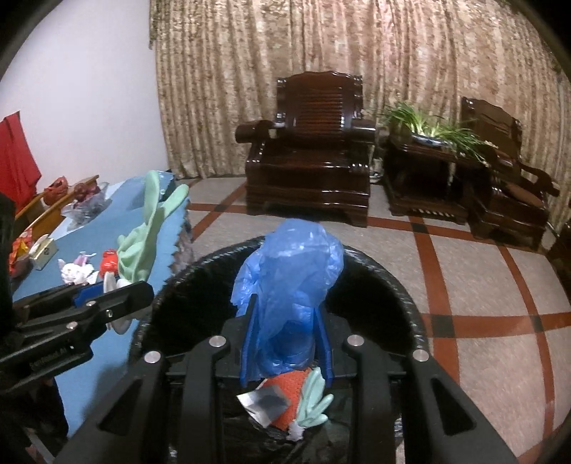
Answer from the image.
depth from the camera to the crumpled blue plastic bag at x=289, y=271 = 11.1 cm
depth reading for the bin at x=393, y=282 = 24.6 cm
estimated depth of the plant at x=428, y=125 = 109.0 cm
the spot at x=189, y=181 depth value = 234.3 cm
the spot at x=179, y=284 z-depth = 27.7 cm
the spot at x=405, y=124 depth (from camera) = 119.7 cm
